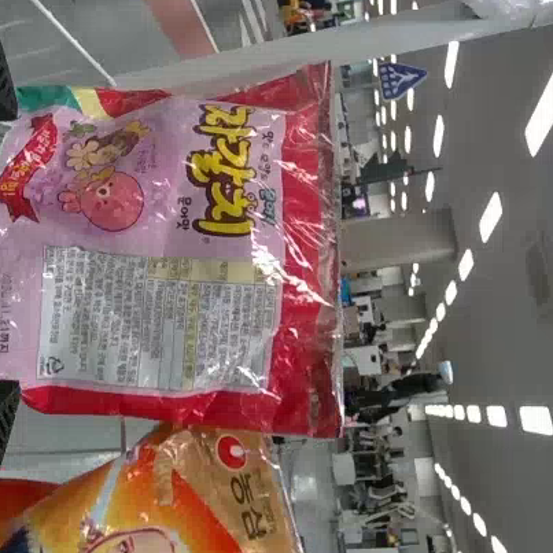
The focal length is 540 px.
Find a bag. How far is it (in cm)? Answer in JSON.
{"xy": [122, 251], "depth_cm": 22.8}
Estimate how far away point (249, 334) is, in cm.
23.0
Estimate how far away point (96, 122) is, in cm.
25.2
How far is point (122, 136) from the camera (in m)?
0.239
